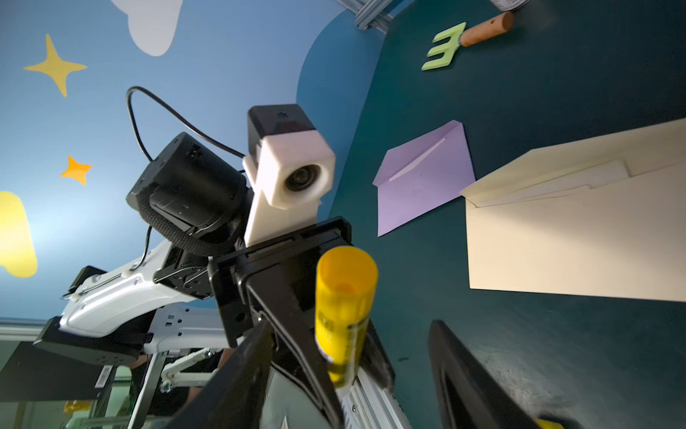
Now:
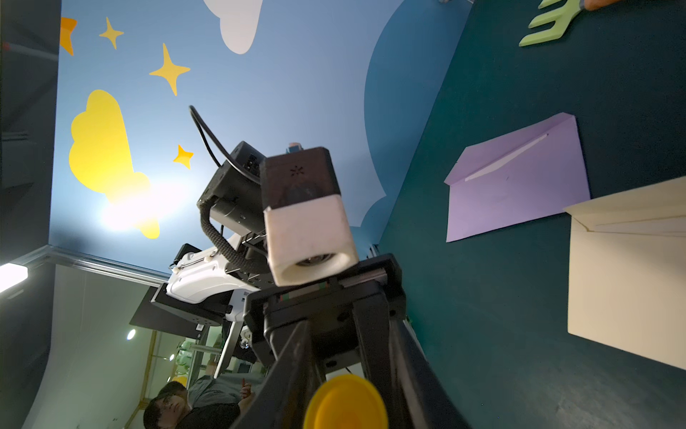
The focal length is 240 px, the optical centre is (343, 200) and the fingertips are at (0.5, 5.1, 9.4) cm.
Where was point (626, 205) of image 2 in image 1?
[497, 183]
